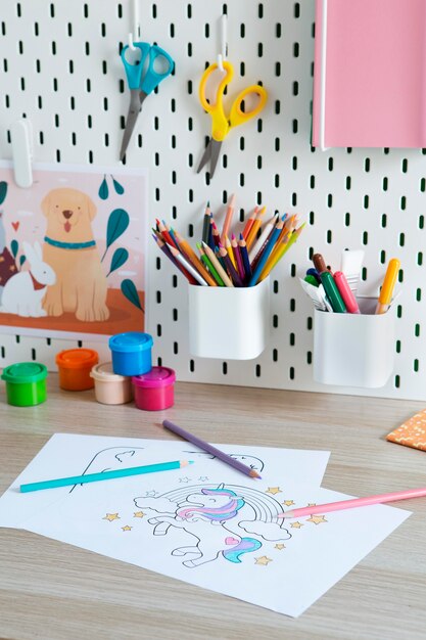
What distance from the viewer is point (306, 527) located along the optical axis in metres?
0.84

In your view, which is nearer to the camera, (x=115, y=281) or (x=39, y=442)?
(x=39, y=442)

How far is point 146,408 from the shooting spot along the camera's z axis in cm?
112

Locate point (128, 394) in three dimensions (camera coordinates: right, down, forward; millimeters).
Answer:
(-107, 94, 1148)

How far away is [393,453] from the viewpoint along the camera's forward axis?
3.27 feet

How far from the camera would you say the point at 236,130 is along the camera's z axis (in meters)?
1.13

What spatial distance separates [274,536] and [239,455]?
17 centimetres

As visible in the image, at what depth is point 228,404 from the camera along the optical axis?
3.76 feet

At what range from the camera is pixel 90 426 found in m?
1.08

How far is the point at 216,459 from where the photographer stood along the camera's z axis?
0.99 metres

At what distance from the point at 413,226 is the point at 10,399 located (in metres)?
0.54

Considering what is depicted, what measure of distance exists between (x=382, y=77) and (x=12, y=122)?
0.49 m

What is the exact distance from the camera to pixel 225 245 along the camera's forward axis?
1.08m

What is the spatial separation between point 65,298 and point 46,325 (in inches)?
2.0

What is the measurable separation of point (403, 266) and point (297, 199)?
0.50 ft

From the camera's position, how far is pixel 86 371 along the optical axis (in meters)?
1.18

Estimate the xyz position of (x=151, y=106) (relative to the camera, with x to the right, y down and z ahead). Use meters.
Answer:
(-0.08, -0.27, 1.15)

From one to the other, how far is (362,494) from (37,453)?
1.18 ft

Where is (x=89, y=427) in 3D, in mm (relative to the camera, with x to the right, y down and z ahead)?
(-147, 128, 1078)
